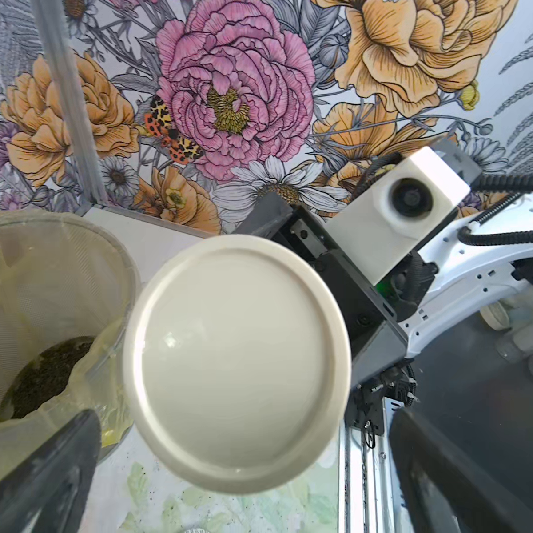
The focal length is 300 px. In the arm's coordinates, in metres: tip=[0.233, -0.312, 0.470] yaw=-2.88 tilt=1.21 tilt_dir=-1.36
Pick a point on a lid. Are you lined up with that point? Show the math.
Lid: at (236, 350)
Spot straight below the gripper: (249, 427)
Offset right in the image ≈ -0.006 m
Offset up in the image ≈ 0.020 m
Image right, in the arm's axes = (cos(yaw), sin(yaw)) = (cos(-2.88), sin(-2.88)) = (-0.966, -0.259)
Image up, in the arm's axes = (-sin(yaw), cos(yaw)) = (0.259, -0.966)
Move = offset right * image right + offset up * image up = -0.006 * (-0.966, -0.259) + 0.020 * (0.259, -0.966) = (0.011, -0.018) m
Target = tip + move = (0.233, -0.312) + (0.011, -0.018) = (0.244, -0.330) m
Length of the move = sqrt(0.011^2 + (-0.018)^2) = 0.021 m
Lined up (within 0.02 m)? 0.021 >= 0.02, so no
